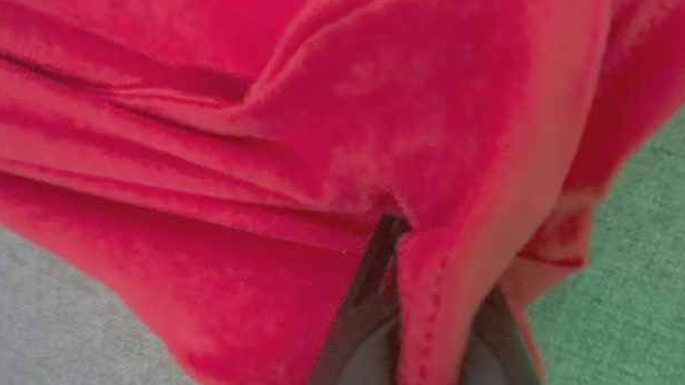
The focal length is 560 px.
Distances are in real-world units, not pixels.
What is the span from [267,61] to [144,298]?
6.3cm

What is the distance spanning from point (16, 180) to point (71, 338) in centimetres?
4.1

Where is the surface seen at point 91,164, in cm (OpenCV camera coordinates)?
(-5.4, -0.6, 12.9)

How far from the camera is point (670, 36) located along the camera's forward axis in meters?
0.080

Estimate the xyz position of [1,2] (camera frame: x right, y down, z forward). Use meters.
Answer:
(-0.076, -0.043, 0.132)

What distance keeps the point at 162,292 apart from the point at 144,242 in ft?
0.040

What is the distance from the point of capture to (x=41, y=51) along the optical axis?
130mm

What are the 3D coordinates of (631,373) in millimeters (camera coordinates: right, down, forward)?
(52, 33, 96)

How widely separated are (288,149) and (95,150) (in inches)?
1.86

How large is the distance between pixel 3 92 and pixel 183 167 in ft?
0.161

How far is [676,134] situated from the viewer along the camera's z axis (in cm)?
8.3

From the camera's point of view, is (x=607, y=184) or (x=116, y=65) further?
(x=116, y=65)

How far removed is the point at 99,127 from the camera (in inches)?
4.97

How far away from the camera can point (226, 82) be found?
0.375 feet

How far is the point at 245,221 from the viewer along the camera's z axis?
0.119 meters

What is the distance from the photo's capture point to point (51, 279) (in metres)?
0.150

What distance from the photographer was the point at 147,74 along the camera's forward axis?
0.399ft

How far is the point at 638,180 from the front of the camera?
88 mm

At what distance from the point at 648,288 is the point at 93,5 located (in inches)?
4.89
